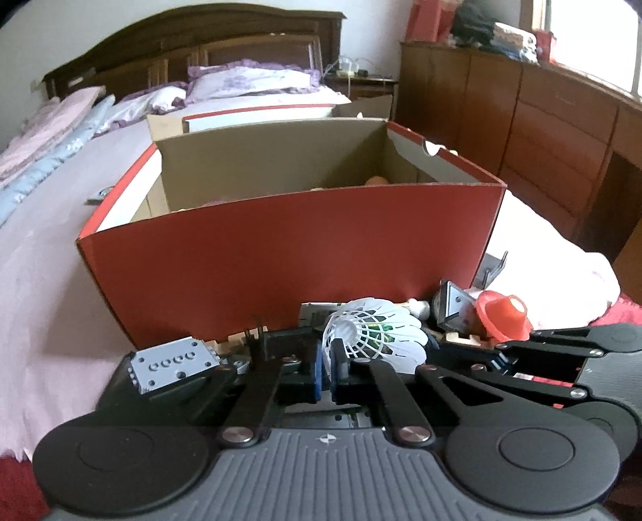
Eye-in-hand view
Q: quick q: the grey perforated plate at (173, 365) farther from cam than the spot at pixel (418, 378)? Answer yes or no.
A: yes
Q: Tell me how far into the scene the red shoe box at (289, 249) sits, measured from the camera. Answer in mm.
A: ~198 millimetres
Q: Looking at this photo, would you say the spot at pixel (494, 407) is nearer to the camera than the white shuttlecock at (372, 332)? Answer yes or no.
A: yes
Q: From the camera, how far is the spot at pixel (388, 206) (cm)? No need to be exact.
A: ~20 centimetres
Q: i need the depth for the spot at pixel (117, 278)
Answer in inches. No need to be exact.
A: ~7 inches
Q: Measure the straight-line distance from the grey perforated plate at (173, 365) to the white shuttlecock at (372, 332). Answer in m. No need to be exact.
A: ~0.14 metres
